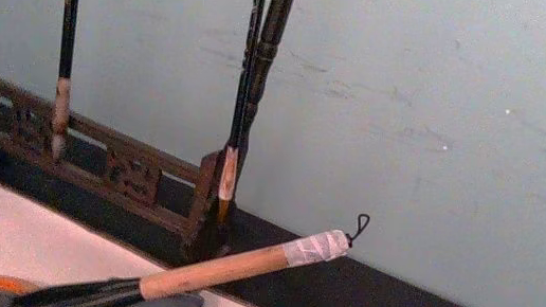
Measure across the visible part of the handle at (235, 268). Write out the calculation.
Physical size ~ 11.5 cm
Edge pixels: (140, 292), (348, 241)
Size in the image = sqrt((348 - 140)**2 + (292 - 241)**2) = 214 px
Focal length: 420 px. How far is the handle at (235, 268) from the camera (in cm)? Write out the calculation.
Distance from the camera = focal length * physical size / size in the image = 420 * 11.5 / 214 = 22.6 cm
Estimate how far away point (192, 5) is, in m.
0.429
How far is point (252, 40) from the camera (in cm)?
25.1
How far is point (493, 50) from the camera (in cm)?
36.7
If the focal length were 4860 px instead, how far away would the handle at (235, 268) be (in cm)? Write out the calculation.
Distance from the camera = focal length * physical size / size in the image = 4860 * 11.5 / 214 = 261.2 cm
